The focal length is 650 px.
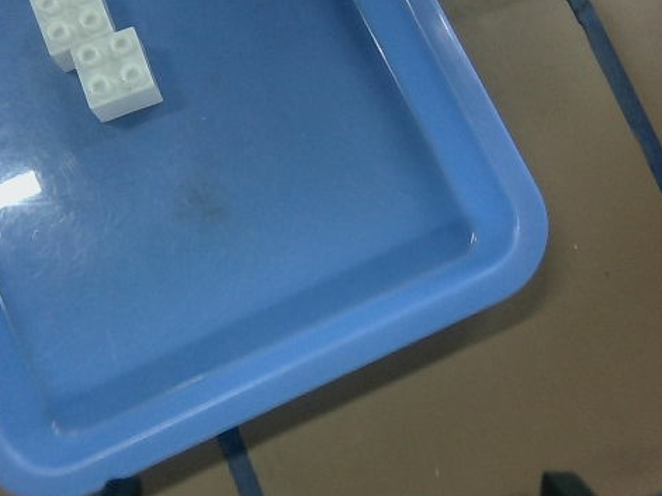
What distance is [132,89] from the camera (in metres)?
0.299

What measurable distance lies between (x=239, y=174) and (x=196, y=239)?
38 mm

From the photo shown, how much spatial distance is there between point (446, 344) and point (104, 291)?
162 mm

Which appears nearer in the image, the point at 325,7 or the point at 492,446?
the point at 492,446

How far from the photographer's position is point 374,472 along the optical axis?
29.4 centimetres

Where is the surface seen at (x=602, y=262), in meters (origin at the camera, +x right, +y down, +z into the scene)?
(0.127, 0.007, 0.311)

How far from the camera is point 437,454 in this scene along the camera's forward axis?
29.6 centimetres

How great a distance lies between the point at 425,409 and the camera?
299 millimetres

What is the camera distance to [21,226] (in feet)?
1.005

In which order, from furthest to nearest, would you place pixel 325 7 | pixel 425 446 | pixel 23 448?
pixel 325 7
pixel 425 446
pixel 23 448

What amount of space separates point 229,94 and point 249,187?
0.159 feet

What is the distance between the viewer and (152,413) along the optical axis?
0.280m

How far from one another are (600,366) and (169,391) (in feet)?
0.650

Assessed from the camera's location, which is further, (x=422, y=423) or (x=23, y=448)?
(x=422, y=423)

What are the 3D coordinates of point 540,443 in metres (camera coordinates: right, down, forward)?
(0.094, 0.088, 0.298)

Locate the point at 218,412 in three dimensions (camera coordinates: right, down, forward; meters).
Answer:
(-0.047, 0.068, 0.266)

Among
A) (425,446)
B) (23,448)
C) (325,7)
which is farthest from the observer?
(325,7)

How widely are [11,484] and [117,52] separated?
0.196m

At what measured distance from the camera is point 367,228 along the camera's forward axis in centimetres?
31.1

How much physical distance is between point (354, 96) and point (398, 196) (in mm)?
54

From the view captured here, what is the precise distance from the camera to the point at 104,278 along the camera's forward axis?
0.304m

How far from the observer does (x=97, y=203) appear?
309mm

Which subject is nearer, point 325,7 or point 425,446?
point 425,446
